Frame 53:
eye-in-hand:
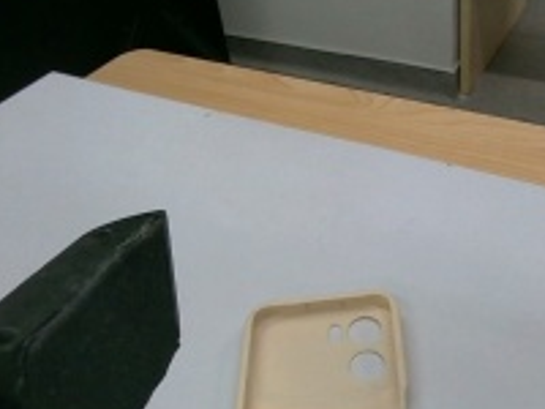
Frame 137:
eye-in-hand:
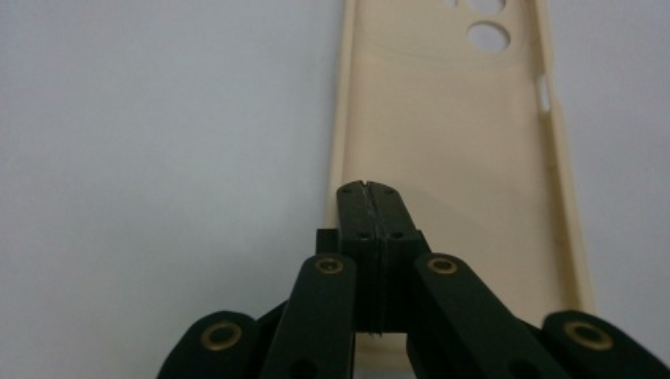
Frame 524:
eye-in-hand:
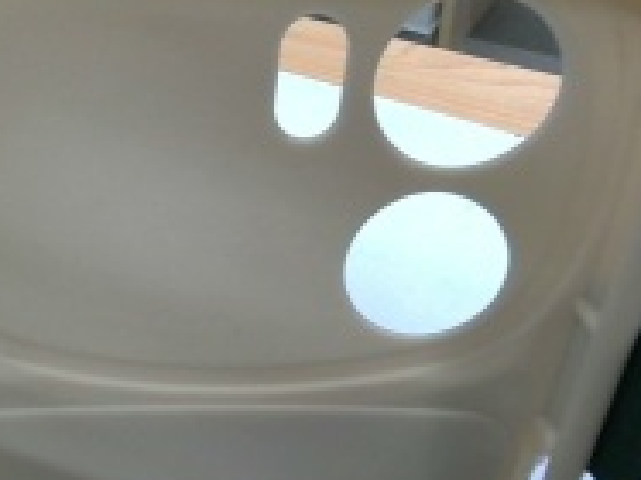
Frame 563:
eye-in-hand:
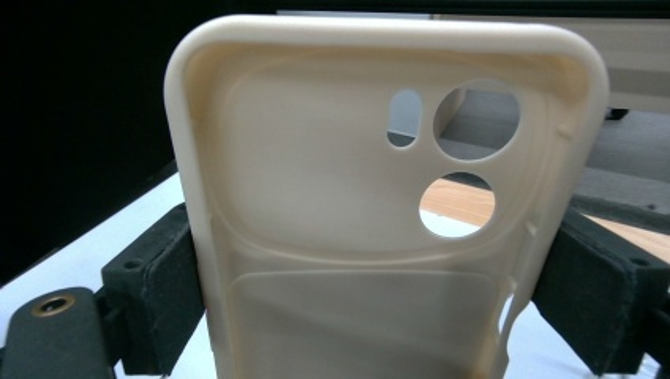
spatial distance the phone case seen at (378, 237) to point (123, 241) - 1.5 feet
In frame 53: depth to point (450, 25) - 4.8 feet
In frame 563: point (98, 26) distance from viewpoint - 3.3 feet
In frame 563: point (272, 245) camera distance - 0.3 feet
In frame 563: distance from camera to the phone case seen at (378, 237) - 0.3 feet
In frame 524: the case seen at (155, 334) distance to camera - 0.3 feet
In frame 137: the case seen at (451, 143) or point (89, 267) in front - point (89, 267)
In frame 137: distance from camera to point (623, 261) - 0.4 feet
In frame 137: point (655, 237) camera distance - 0.4 feet
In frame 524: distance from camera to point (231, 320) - 0.3 feet
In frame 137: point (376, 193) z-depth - 0.3 feet
